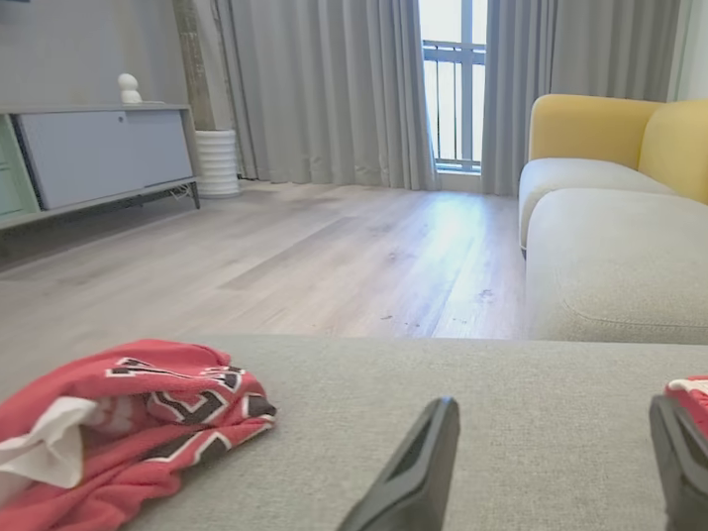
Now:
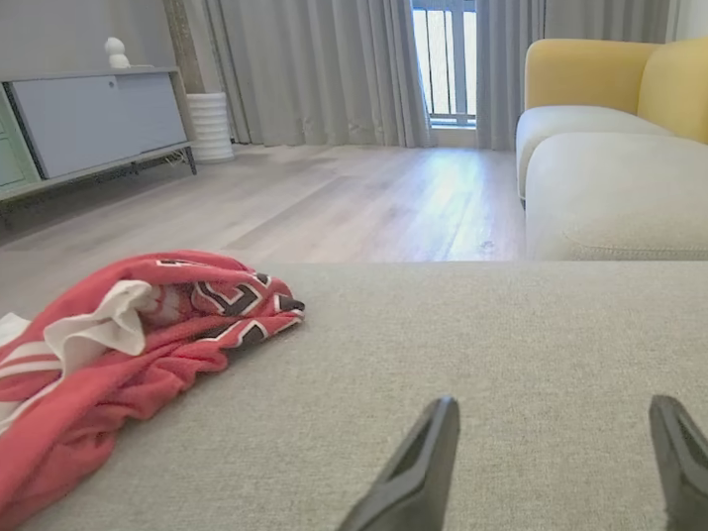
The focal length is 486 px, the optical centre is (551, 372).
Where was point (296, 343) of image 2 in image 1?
[265, 453]
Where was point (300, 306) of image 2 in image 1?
[271, 410]
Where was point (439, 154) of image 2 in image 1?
[443, 197]
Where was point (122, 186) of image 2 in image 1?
[123, 218]
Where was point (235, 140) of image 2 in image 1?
[241, 176]
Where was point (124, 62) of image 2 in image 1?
[136, 98]
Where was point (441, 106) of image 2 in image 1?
[447, 152]
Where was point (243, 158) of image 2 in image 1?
[248, 194]
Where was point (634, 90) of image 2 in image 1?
[636, 146]
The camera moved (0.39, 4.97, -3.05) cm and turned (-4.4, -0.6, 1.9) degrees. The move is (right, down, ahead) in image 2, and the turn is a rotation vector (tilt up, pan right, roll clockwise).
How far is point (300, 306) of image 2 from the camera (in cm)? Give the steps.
Same point in image 1: (271, 410)
Lens distortion: small
With the camera's turn undone = (271, 410) rotated by (4.4, 0.6, -1.9) degrees = (280, 382)
Disparity in y = 382 − 306 = 76 px
Pixels from centre = 382 − 372 = 10 px
Depth = (focal length × move down − pixels from centre × move ahead) / disparity = (486 × 4.97 − 10 × (-3.05)) / 76 = (2415.42 − (-30.5)) / 76 = 2445.92 / 76 = 32.2 cm
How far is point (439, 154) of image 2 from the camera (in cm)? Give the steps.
Same point in image 1: (443, 197)
Lens distortion: small
With the camera's turn undone = (443, 197) rotated by (4.4, 0.6, -1.9) degrees = (439, 158)
Disparity in y = 158 − 154 = 4 px, too small to triangulate
Depth by eye ≈ 315.9 cm
